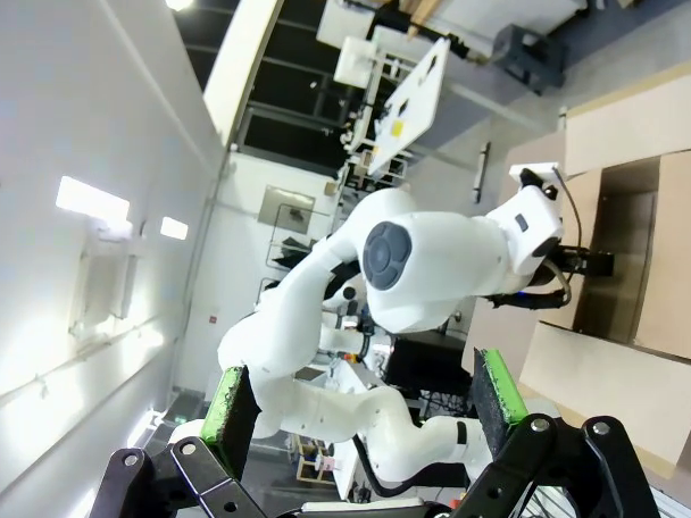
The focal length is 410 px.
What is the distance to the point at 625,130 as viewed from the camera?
47.8cm

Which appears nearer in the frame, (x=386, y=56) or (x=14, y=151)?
(x=14, y=151)

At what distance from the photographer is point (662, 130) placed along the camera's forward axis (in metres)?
0.413

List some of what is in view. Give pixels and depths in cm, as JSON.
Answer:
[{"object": "box", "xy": [663, 285], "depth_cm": 37.0}]

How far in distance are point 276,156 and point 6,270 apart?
7.564ft

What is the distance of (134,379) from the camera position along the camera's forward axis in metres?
2.428

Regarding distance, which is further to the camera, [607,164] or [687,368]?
[607,164]

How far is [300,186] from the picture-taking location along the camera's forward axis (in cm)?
316.1

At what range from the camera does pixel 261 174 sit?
3.112 metres

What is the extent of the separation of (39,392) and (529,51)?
8.662 feet

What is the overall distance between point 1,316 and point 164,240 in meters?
1.456

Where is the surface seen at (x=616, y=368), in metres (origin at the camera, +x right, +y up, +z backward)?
(0.325, -0.130, -0.407)

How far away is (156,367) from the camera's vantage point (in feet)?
9.230

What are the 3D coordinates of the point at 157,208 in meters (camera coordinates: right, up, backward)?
(-1.094, 0.299, -2.217)

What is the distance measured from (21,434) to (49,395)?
24.9 cm

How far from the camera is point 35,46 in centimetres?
84.9

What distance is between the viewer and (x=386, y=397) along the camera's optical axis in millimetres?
765

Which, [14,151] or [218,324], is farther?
[218,324]
